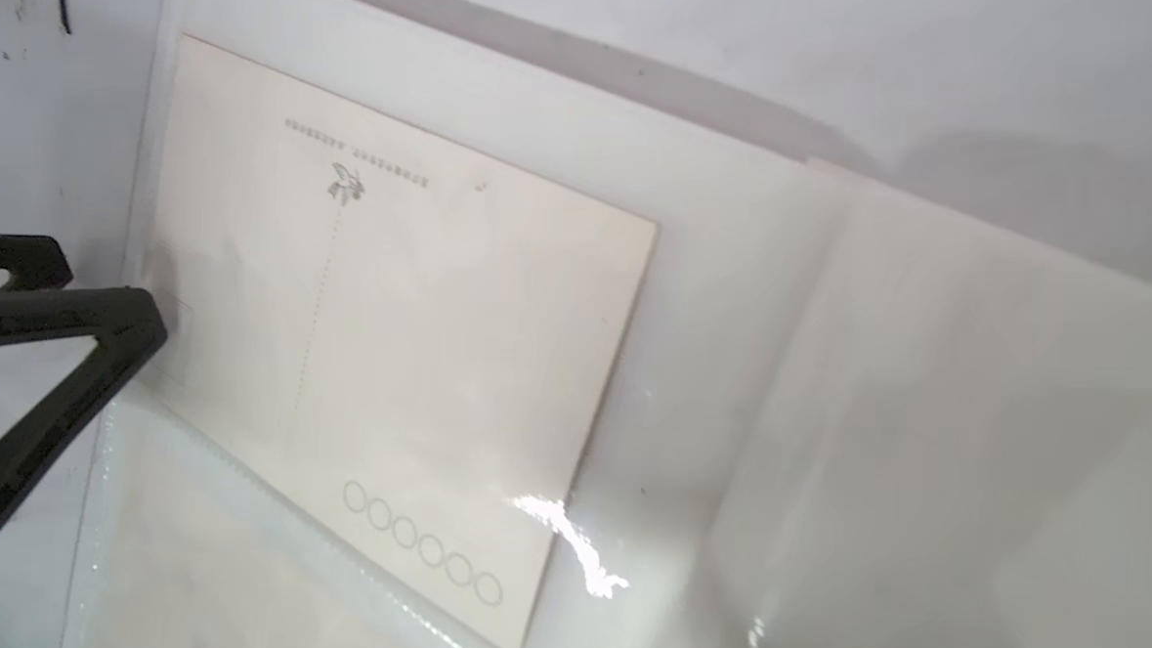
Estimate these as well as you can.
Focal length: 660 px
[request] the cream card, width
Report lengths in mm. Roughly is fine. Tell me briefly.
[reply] roughly 96 millimeters
